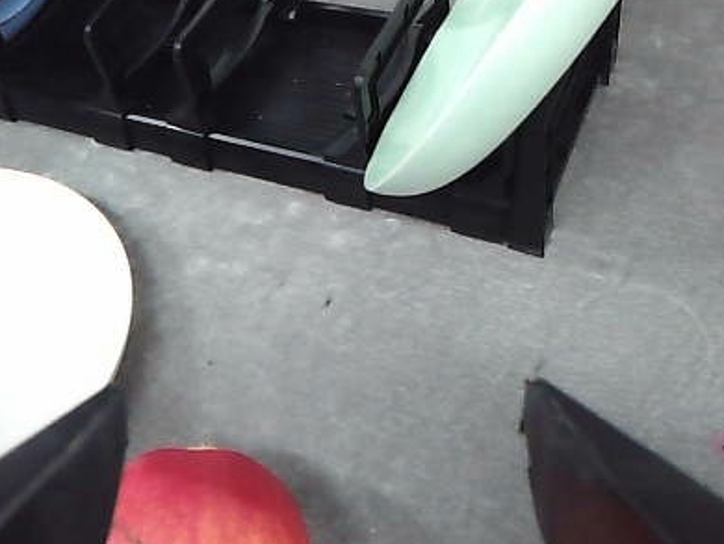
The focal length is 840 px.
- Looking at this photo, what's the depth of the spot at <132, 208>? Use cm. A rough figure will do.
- 41cm.
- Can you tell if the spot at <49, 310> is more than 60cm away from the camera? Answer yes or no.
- No.
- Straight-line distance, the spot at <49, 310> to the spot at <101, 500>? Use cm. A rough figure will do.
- 29cm.
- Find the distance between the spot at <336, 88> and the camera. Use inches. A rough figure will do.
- 17in.
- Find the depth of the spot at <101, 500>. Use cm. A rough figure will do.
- 11cm.
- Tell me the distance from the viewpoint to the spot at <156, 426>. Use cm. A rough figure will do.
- 34cm.
